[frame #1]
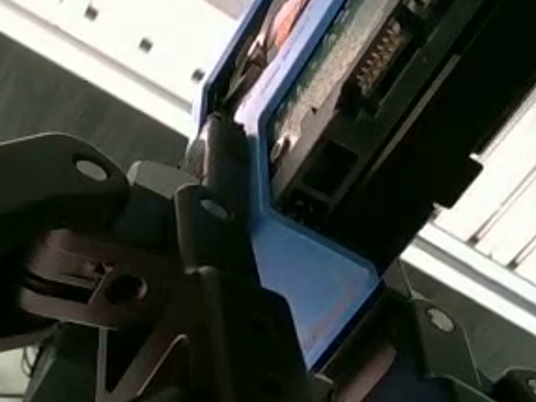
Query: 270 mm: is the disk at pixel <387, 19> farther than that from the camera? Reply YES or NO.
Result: NO
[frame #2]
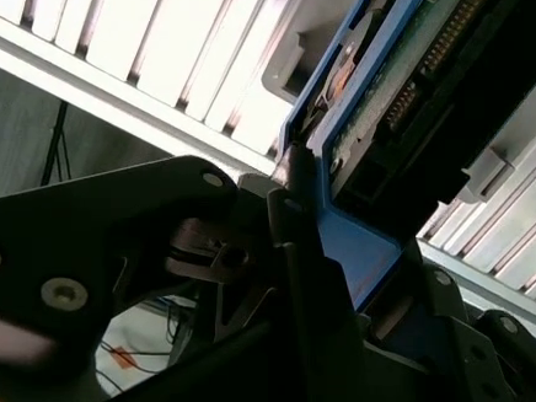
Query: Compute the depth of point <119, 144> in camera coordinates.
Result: Around 1296 mm.
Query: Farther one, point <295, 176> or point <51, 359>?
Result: Point <295, 176>, by depth.
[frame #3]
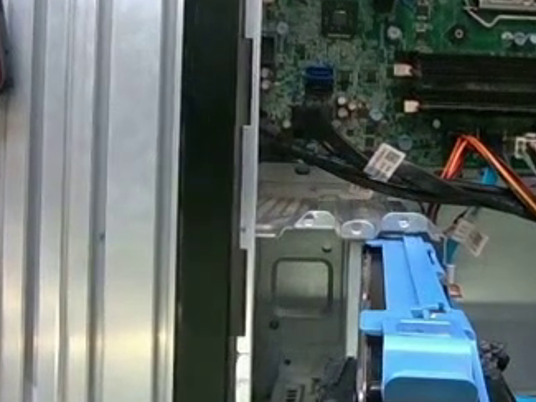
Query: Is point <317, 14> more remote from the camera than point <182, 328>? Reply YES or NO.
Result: YES
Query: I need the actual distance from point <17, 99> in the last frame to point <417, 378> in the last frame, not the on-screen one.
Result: About 363 mm, straight-line.
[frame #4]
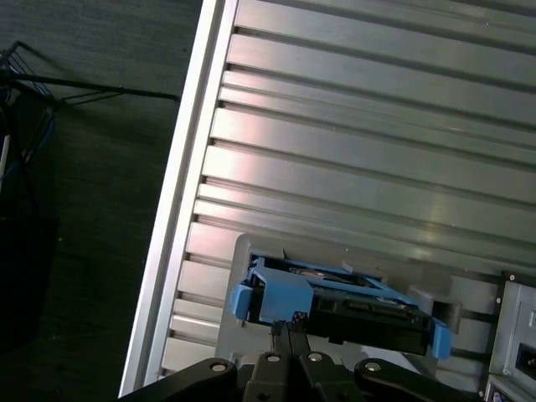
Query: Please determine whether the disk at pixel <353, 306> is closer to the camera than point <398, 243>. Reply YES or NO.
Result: YES
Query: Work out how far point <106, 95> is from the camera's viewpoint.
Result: About 1102 mm from the camera.
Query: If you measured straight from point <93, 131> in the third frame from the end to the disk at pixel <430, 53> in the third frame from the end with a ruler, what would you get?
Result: 1273 mm
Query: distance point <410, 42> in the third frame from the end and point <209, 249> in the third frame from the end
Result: Close to 74 mm.
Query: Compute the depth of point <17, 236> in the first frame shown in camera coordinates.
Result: Estimated at 94 mm.
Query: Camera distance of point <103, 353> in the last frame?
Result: It's 1146 mm away.
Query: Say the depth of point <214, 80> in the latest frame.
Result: 339 mm or so.
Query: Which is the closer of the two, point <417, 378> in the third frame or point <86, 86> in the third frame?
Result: The nearer one is point <417, 378> in the third frame.
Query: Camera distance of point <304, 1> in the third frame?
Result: It's 375 mm away.
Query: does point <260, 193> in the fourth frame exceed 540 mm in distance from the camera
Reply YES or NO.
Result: NO
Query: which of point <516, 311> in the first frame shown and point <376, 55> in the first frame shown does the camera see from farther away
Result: I'd go with point <516, 311> in the first frame shown.
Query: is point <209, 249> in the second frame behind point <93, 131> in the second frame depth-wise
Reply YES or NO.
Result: NO
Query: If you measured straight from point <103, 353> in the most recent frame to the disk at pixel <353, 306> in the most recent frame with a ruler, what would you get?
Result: Just about 1239 mm.
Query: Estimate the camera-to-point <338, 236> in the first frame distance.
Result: Roughly 134 mm from the viewpoint.
